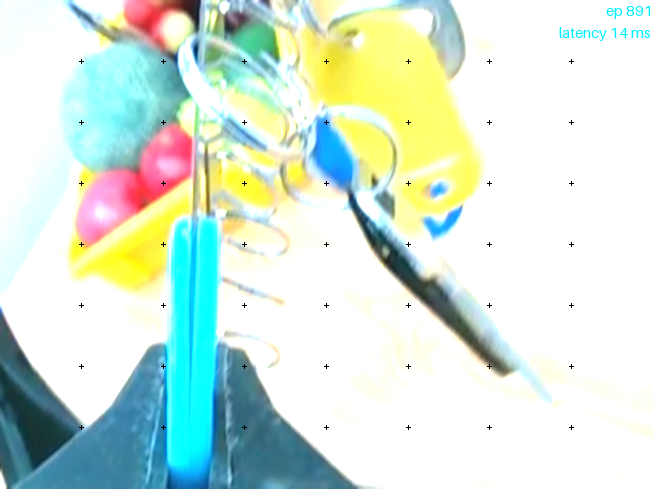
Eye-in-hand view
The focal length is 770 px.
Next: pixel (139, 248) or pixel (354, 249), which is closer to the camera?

pixel (354, 249)

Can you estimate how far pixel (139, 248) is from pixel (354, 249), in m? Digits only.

0.185

